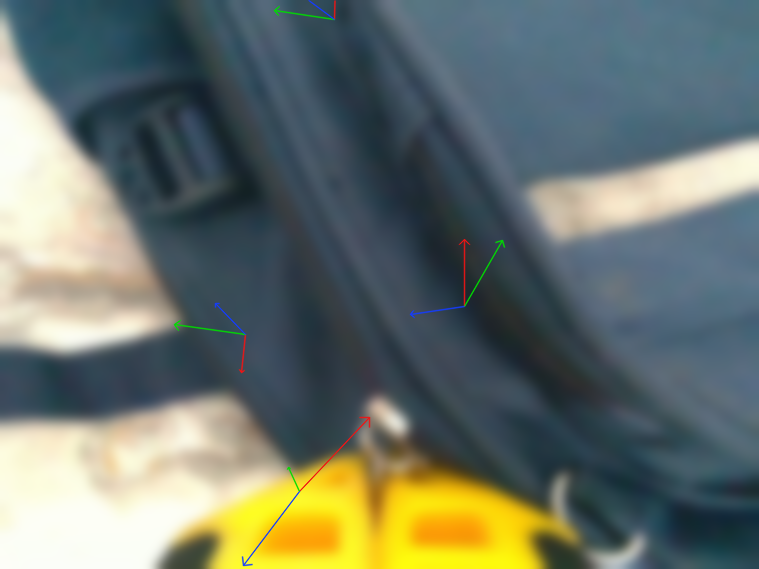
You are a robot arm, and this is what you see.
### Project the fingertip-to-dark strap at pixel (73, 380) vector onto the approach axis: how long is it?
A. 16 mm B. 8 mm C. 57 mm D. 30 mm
C

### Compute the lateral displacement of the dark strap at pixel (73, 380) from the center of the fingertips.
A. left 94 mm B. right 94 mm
A

